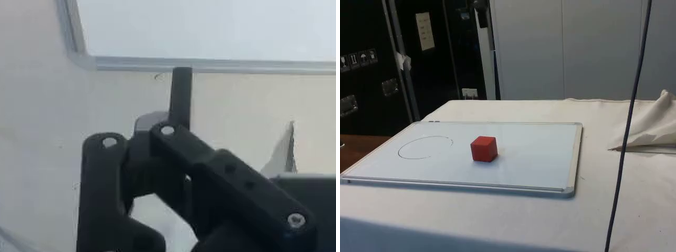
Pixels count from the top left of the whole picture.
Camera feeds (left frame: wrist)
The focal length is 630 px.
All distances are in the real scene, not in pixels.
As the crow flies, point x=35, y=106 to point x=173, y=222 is 232mm.
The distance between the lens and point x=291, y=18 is 591mm.
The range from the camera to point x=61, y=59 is 655mm.
